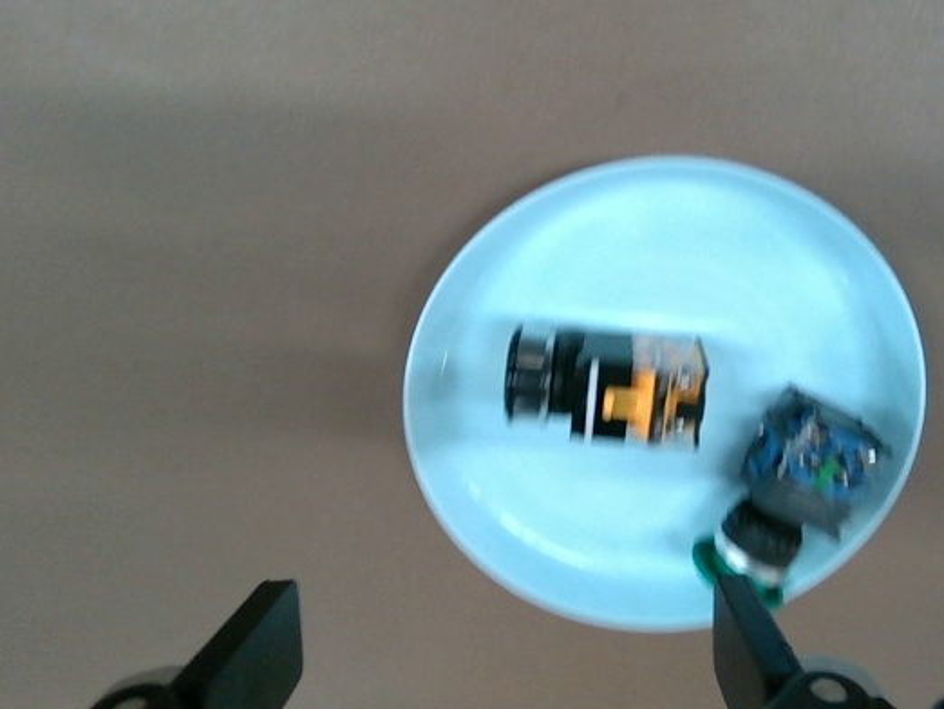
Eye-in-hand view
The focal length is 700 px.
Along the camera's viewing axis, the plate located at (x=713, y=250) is 246 millimetres out.
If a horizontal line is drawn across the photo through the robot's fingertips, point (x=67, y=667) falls below it.
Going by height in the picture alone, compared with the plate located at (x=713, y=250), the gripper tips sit lower.
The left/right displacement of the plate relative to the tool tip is 65 millimetres right.
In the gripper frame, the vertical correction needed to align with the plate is 81 millimetres up.
